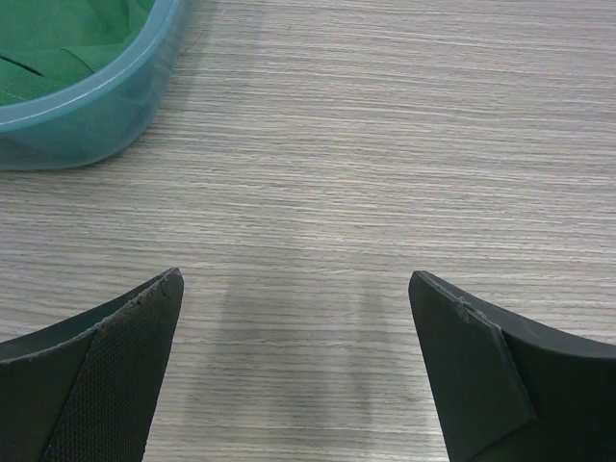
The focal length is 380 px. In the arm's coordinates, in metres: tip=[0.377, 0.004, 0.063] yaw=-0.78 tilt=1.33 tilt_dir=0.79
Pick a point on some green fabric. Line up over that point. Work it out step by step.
Green fabric: at (56, 42)
Going straight down, the gripper lands at: (300, 310)
Error right in the image ≈ -0.154 m
Error up in the image ≈ 0.163 m
Image right, in the arm's axes = (cos(yaw), sin(yaw)) = (cos(-0.78), sin(-0.78)) = (0.711, -0.703)
Image up, in the arm's axes = (-sin(yaw), cos(yaw)) = (0.703, 0.711)
Move = error right × image right + error up × image up = -0.154 × (0.711, -0.703) + 0.163 × (0.703, 0.711) = (0.005, 0.224) m
New position = tip + move = (0.377, 0.004) + (0.005, 0.224) = (0.382, 0.228) m
Length of the move = √(0.005² + 0.224²) = 0.224 m
Lined up already (within 0.02 m)? 0.224 ≥ 0.02, so no
